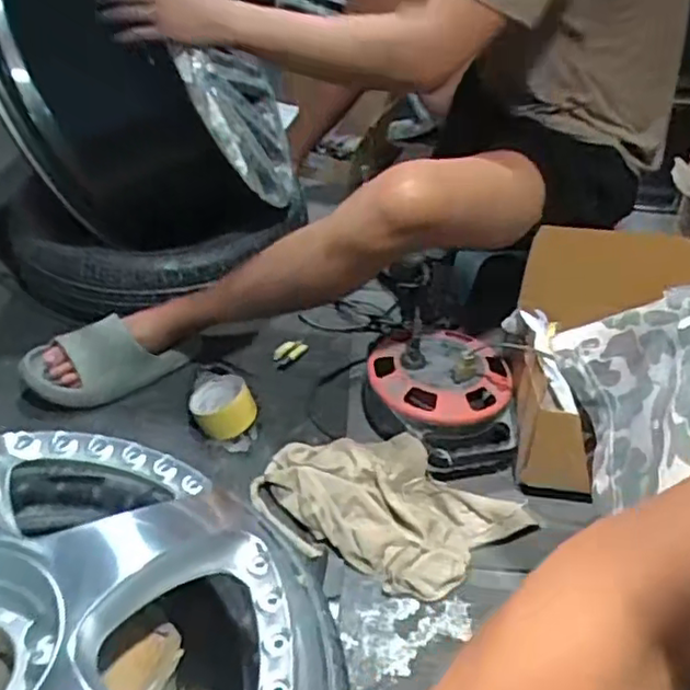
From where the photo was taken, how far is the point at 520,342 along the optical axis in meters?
0.957

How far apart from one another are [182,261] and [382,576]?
1.977 feet

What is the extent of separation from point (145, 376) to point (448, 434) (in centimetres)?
45.7

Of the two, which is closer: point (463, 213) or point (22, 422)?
point (463, 213)

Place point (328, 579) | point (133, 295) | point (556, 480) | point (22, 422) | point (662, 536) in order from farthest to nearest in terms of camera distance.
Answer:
point (133, 295) > point (22, 422) > point (556, 480) > point (328, 579) > point (662, 536)

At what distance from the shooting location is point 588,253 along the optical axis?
985mm

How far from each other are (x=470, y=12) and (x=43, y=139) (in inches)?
23.75

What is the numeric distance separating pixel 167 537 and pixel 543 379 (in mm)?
493

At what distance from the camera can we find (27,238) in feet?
3.646

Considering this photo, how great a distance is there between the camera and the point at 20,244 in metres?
1.126

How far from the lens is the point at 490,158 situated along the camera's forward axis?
35.24 inches

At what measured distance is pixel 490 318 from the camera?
112.8 cm

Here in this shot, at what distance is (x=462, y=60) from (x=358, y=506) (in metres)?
0.667

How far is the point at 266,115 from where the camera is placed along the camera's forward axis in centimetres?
139.6

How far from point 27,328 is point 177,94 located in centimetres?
48.5

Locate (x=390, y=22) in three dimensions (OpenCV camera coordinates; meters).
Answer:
(0.059, -0.420, 0.910)

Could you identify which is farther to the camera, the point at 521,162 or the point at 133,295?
the point at 133,295

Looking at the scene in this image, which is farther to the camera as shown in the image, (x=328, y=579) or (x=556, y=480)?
(x=556, y=480)

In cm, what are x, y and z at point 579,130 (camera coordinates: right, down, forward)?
(34.1, -31.1, 101.5)

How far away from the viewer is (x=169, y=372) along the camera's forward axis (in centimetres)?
107.2

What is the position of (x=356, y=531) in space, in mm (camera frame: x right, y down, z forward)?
(14, 223, 835)

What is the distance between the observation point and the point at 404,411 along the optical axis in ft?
3.098

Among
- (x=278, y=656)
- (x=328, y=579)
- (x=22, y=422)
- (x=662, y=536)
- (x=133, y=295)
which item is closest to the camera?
(x=662, y=536)
